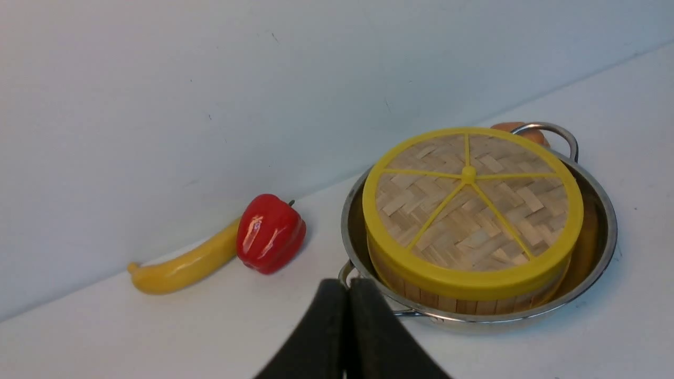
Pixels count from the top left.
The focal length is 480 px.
The z-distance from the camera to point (614, 219) is 474 millimetres.
Point (38, 187) has a depth from the camera of 488 millimetres.
Along the camera's viewing axis, point (411, 338) is 87 millimetres out.
